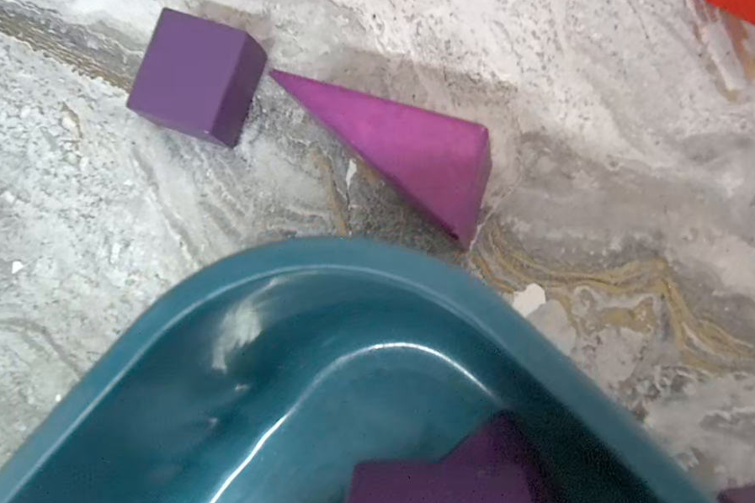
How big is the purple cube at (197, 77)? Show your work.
True size ≈ 3.1 cm
Opposite edges: (179, 130), (217, 23)
Size in the image = √((217 − 179)² + (130 − 23)²) = 114 px
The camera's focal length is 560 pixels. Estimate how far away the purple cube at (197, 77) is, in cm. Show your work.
Distance from the camera = focal length × true size ÷ size in the image = 560 × 3.1 ÷ 114 = 15.2 cm
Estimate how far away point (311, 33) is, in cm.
17.6
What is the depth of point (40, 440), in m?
0.099
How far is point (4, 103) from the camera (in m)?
0.189
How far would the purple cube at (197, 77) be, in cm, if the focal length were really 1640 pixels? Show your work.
Distance from the camera = focal length × true size ÷ size in the image = 1640 × 3.1 ÷ 114 = 44.6 cm
